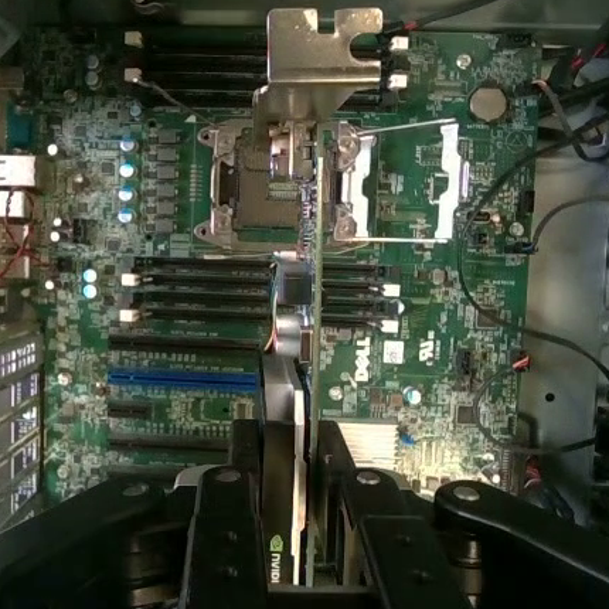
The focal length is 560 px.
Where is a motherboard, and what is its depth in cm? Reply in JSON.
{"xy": [169, 235], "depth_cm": 32.9}
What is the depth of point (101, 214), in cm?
33.1
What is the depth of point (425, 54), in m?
0.313
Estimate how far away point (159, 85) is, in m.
0.320
